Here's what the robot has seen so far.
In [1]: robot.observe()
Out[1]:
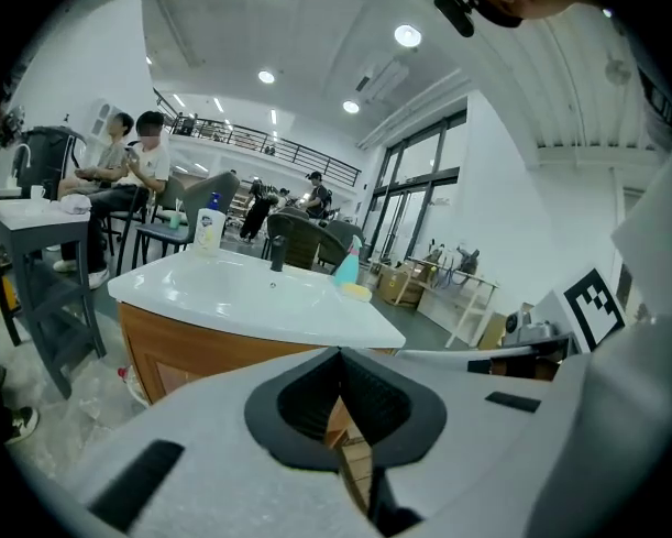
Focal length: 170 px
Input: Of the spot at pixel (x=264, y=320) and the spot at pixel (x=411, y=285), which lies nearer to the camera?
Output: spot at pixel (x=264, y=320)
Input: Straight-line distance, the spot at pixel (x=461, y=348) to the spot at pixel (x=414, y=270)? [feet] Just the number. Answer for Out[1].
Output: 3.9
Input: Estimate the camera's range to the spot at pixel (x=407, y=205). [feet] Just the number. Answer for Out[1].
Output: 12.5
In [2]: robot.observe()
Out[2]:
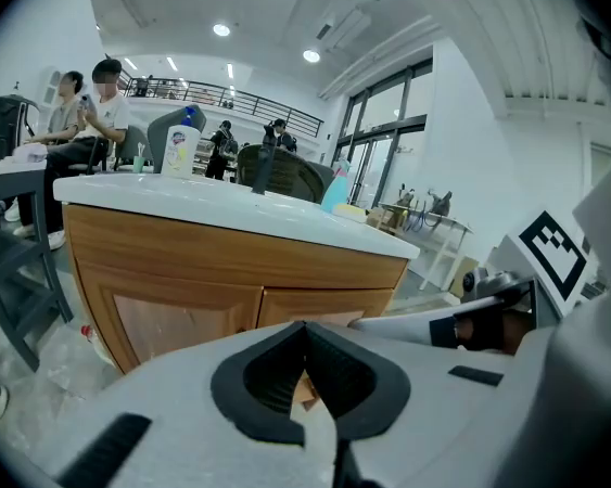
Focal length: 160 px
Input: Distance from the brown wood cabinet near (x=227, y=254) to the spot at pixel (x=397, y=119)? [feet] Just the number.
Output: 14.6
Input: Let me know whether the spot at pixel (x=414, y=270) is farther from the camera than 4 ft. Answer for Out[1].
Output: Yes.
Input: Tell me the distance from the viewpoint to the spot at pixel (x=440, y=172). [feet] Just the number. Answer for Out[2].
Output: 6.1
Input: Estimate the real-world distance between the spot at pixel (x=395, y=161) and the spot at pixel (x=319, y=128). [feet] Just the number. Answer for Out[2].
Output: 12.6
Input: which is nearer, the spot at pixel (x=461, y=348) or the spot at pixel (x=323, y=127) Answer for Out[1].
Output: spot at pixel (x=461, y=348)
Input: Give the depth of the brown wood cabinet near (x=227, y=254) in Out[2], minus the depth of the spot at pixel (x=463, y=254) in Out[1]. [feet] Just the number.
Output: -4.5
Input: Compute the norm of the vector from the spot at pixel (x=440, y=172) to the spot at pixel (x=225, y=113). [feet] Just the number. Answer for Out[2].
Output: 20.3
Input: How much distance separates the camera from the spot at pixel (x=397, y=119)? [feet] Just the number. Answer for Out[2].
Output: 9.4
